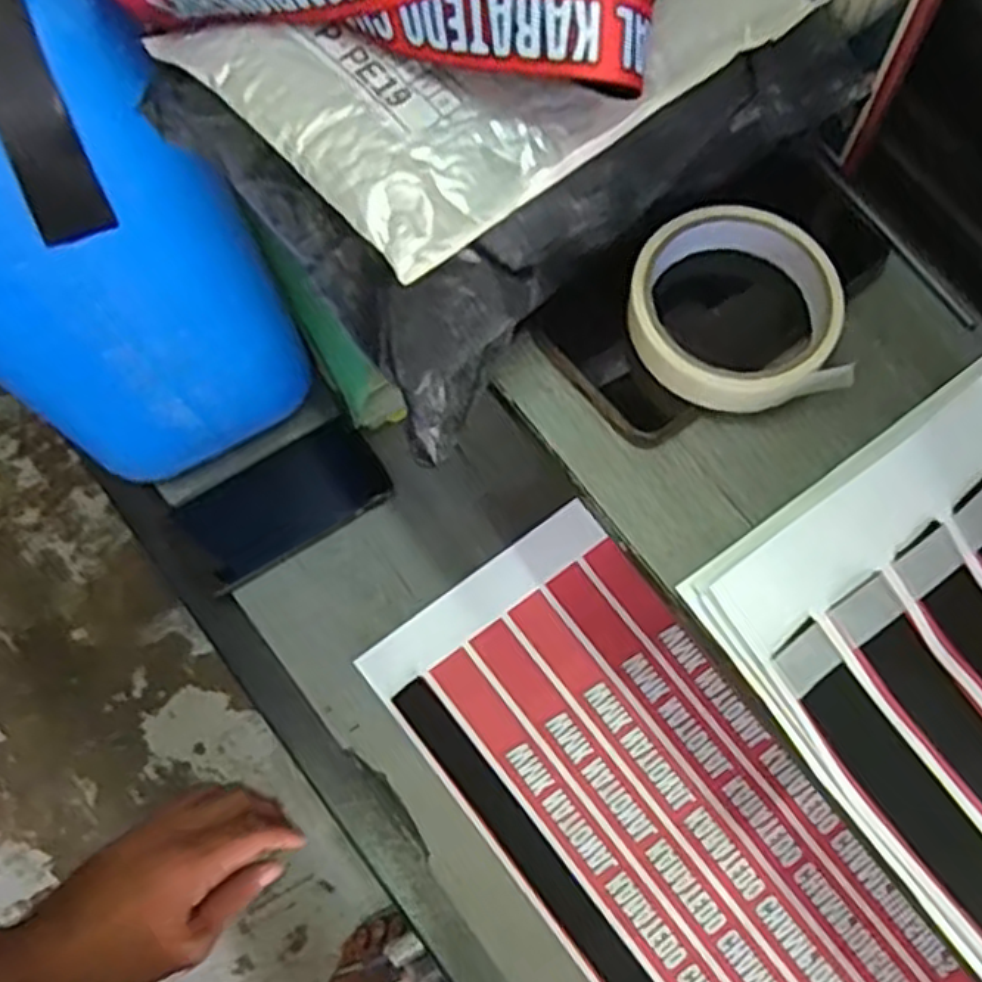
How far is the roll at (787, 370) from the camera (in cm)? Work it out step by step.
Edge pixels: (626, 311), (846, 311)
Physical size ≈ 9.6 cm
Size in pixels = 846 − 626 = 220 px
Focal length ≈ 900 px
Depth = focal length × physical size / size in pixels = 900 × 9.6 / 220 = 39.3 cm
